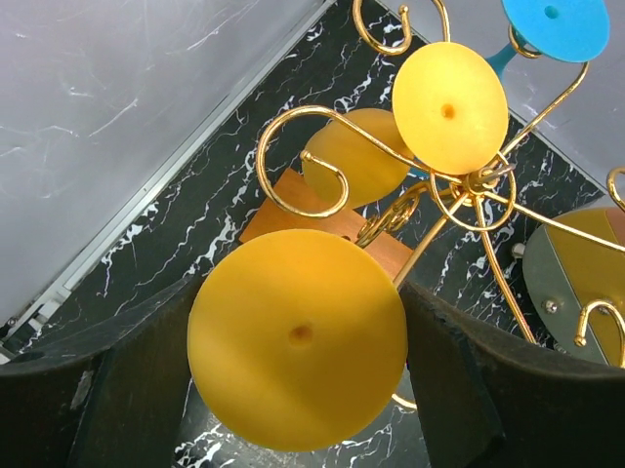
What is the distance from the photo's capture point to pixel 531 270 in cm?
53.7

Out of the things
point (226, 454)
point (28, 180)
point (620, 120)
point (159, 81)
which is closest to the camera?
point (28, 180)

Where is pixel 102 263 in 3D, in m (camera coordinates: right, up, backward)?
(-0.247, -0.033, -0.462)

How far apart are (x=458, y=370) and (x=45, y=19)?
0.925 feet

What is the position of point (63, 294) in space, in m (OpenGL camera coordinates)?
(-0.284, -0.069, -0.447)

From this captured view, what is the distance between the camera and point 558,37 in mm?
219

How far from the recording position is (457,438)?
89mm

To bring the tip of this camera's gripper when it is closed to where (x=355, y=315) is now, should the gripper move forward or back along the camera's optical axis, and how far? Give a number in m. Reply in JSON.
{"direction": "back", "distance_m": 0.025}

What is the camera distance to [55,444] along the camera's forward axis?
0.063 metres

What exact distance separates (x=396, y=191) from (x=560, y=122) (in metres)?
0.320

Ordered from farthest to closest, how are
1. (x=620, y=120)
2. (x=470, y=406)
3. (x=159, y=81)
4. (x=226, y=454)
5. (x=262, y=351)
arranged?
(x=620, y=120) → (x=226, y=454) → (x=159, y=81) → (x=262, y=351) → (x=470, y=406)

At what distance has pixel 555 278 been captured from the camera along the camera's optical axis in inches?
19.83

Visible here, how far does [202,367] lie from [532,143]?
686 mm

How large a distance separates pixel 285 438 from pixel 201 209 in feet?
1.351

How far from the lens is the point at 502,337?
88mm

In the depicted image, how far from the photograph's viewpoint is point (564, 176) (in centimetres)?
63.6

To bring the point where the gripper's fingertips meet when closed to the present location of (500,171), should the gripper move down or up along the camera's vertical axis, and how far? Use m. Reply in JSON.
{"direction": "up", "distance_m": 0.053}

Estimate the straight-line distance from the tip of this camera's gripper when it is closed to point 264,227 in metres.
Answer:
0.346

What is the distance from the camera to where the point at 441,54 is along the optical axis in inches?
8.31

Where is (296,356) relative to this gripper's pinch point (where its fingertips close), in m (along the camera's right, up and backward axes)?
(-0.001, -0.019, 0.027)

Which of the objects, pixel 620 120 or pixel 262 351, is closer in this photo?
pixel 262 351

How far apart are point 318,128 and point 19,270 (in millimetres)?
405

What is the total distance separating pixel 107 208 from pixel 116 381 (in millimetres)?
438

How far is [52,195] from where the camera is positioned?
35.1cm

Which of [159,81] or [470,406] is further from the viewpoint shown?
[159,81]

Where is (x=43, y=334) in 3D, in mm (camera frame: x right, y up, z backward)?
(-301, -113, -435)

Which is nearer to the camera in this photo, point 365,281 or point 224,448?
point 365,281
